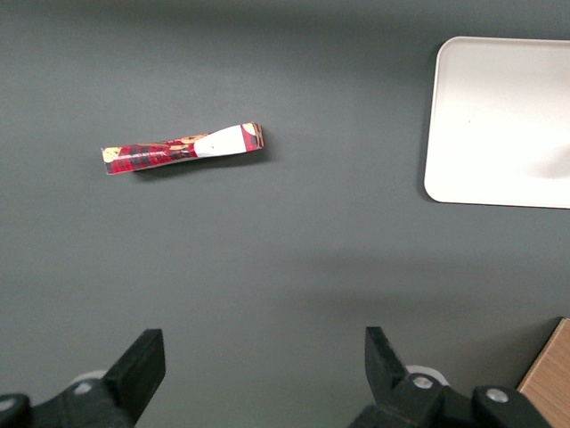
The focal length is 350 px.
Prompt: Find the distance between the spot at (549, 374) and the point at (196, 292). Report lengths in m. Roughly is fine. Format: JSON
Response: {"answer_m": 0.64}

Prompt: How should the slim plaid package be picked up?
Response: Grip it gently across its narrow width near the middle so it doesn't get crushed.

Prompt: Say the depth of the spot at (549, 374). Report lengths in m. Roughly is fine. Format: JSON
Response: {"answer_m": 0.61}

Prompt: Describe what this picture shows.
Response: A slim red plaid package and a white tray lie on a plain grey surface, with black gripper fingers along the bottom edge and the corner of something wooden at the lower right.

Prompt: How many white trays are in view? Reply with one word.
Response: One

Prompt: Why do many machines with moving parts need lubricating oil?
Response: Oil reduces friction between the moving parts, so they wear less and stay cooler.

